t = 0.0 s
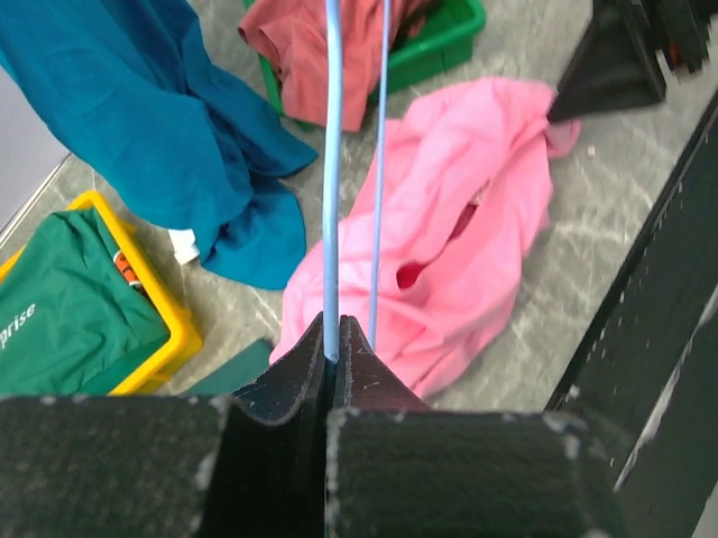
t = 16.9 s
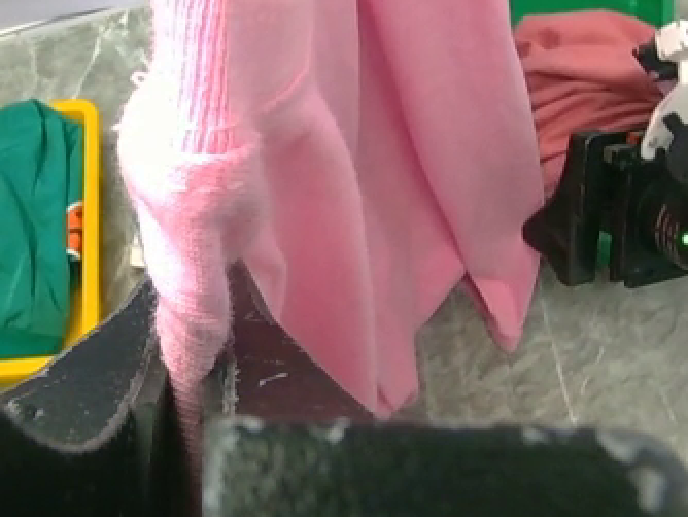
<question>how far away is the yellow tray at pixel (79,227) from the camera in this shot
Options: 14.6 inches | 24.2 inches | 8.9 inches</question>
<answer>24.2 inches</answer>
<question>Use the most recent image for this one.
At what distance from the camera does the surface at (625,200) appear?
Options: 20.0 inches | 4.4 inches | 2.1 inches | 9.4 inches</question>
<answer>20.0 inches</answer>
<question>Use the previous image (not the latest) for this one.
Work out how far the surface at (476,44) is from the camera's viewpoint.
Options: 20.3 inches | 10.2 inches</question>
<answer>20.3 inches</answer>
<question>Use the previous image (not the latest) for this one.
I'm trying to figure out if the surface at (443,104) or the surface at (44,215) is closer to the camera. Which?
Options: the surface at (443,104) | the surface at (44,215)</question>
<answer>the surface at (443,104)</answer>
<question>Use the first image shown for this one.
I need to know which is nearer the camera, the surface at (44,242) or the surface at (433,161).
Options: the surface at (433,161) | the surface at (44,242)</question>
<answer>the surface at (433,161)</answer>
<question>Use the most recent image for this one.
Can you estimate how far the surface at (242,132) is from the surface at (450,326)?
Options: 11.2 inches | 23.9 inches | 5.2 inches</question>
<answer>23.9 inches</answer>
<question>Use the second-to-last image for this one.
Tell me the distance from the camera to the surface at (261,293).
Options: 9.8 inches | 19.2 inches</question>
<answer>19.2 inches</answer>
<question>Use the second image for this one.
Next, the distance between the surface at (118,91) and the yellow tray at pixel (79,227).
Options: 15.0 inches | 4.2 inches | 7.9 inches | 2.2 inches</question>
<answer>7.9 inches</answer>
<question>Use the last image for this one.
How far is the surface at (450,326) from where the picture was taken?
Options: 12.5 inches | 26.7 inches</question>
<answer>26.7 inches</answer>
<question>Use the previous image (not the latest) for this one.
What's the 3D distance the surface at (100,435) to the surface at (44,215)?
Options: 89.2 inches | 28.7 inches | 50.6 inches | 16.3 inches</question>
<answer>28.7 inches</answer>
